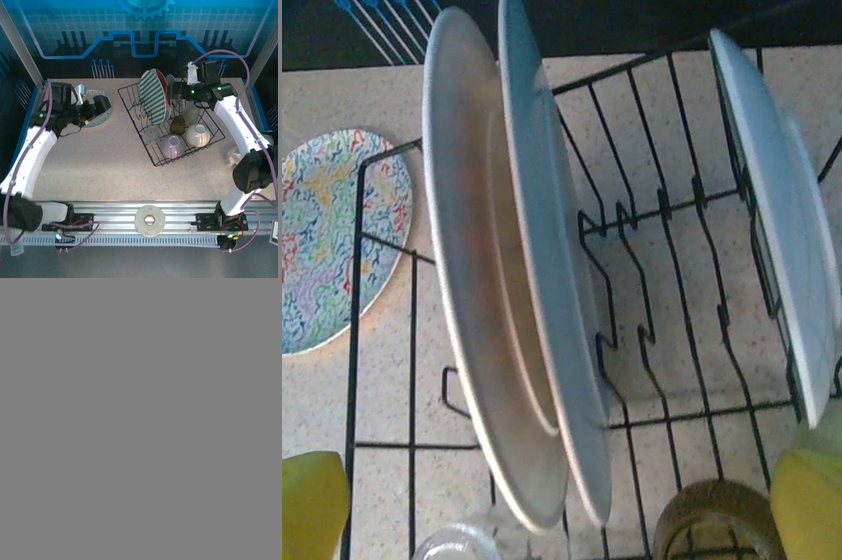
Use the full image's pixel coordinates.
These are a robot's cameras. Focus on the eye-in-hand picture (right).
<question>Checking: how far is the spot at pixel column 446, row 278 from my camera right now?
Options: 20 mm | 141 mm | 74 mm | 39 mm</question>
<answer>141 mm</answer>
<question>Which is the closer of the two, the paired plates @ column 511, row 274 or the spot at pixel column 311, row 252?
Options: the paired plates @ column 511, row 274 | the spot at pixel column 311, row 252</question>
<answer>the paired plates @ column 511, row 274</answer>
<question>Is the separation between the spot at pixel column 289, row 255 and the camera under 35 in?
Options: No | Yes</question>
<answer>Yes</answer>
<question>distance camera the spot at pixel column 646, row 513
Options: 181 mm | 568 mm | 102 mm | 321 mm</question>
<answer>321 mm</answer>
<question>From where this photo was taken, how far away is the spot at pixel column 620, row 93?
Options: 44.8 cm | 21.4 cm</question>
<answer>44.8 cm</answer>
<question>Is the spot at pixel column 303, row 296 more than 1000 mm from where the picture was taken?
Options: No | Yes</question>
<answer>No</answer>
